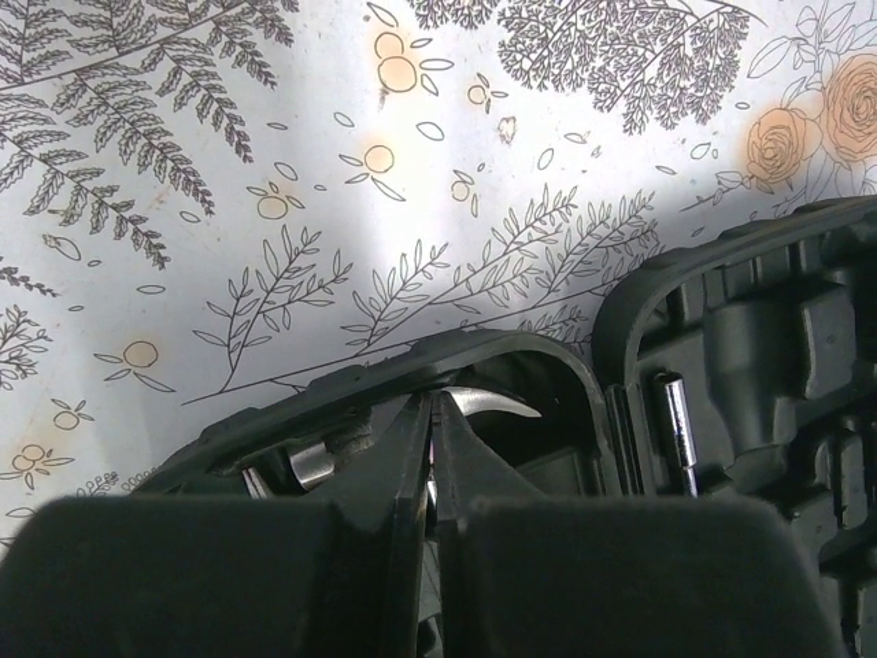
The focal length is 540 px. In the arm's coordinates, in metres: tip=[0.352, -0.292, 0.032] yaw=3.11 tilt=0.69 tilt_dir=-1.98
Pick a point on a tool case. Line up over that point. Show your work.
Tool case: at (729, 390)
Spot straight below the gripper: (406, 375)
Gap right in the picture ≈ 0.118 m
Gap up in the picture ≈ -0.011 m
Picture right, in the arm's axes = (cos(yaw), sin(yaw)) = (cos(3.11), sin(3.11)) = (-1.000, 0.032)
Picture up, in the arm's axes = (-sin(yaw), cos(yaw)) = (-0.032, -1.000)
Move = gap right × picture right + gap up × picture up = 0.118 × (-1.000, 0.032) + (-0.011) × (-0.032, -1.000) = (-0.118, 0.015) m
New position = tip + move = (0.352, -0.292) + (-0.118, 0.015) = (0.234, -0.277) m
Length of the move = √((-0.118)² + 0.015²) = 0.119 m
Lined up to begin with (within 0.02 m)? 0.119 ≥ 0.02, so no
